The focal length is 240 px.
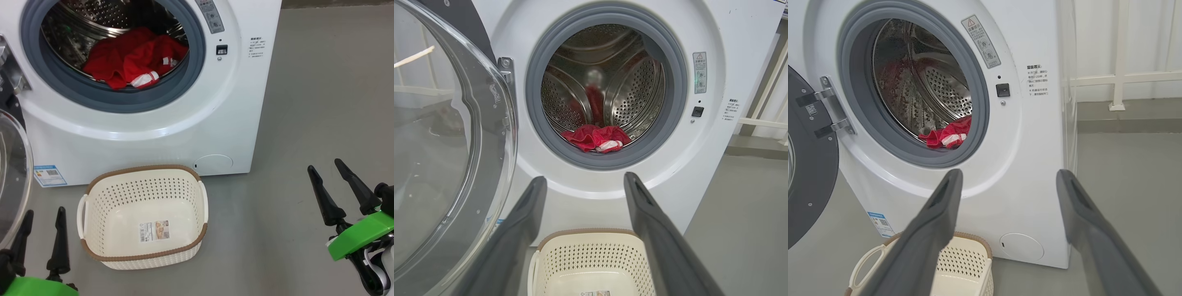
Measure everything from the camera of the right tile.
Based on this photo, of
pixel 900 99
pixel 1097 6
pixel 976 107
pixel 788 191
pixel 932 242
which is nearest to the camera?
pixel 932 242

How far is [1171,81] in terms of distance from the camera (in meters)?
0.956

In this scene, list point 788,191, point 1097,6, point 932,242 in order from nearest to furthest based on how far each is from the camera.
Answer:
1. point 932,242
2. point 788,191
3. point 1097,6

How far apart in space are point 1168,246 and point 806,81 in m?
0.890

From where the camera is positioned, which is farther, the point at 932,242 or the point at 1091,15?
the point at 1091,15

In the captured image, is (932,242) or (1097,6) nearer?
(932,242)

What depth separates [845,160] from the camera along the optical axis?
59.8 centimetres

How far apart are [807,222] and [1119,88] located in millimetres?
1132

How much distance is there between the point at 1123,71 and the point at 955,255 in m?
0.934

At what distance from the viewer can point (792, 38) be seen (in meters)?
0.450

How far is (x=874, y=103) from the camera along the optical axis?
1.794 ft

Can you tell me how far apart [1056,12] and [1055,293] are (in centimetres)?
54.6

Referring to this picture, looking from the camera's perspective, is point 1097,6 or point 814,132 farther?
point 1097,6

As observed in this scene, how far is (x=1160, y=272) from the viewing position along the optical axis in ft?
1.606

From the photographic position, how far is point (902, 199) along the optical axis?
601 millimetres

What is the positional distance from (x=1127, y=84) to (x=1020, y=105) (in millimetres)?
903

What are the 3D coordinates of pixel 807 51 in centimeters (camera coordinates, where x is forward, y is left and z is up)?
(46.7, 35.1, 18.9)

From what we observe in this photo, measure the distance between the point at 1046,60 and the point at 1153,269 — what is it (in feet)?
1.699

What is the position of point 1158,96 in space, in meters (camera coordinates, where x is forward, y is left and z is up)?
(1.010, -0.793, 0.233)

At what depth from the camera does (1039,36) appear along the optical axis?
0.297 meters

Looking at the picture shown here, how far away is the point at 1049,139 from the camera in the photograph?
37.0 cm

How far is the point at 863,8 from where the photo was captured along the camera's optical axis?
0.388 metres

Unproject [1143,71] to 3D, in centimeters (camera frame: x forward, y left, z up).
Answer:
(92.7, -66.4, 32.0)
